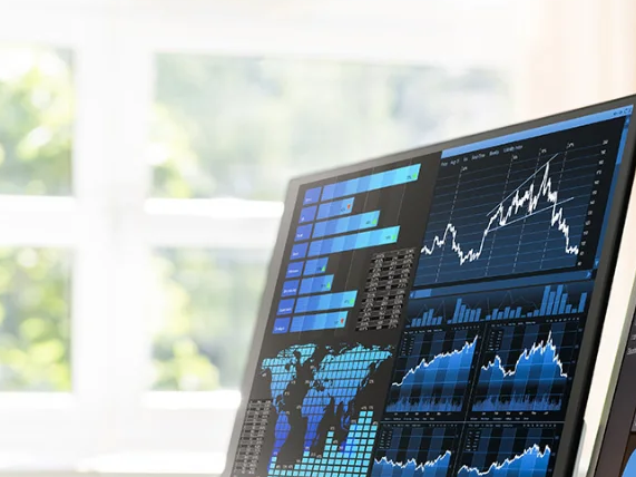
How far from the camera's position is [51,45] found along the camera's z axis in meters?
3.26

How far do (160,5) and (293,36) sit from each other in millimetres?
323

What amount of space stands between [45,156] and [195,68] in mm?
408

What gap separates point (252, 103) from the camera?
339cm

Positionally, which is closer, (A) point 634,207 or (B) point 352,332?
(B) point 352,332

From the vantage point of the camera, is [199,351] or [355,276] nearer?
[355,276]

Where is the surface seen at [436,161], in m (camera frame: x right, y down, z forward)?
(0.12, -0.08, 1.54)

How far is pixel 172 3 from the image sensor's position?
3.30m

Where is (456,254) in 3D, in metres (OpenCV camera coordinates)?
(0.14, 0.02, 1.46)

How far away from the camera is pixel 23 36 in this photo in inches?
127

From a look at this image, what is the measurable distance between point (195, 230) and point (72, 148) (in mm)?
335

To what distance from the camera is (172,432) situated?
10.6ft

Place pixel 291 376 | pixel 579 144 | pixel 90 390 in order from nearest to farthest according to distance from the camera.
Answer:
pixel 579 144
pixel 291 376
pixel 90 390

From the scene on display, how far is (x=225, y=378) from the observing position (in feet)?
10.9

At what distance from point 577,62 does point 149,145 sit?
98 centimetres

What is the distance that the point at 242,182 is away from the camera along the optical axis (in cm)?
336

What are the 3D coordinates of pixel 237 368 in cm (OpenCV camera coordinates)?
(-19, 30, 335)

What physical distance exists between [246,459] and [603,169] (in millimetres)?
561

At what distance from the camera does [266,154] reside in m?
3.38

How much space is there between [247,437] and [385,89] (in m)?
1.94

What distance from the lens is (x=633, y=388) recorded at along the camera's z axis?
1130 mm

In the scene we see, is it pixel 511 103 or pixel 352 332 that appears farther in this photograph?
pixel 511 103

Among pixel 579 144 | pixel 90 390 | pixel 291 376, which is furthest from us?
pixel 90 390
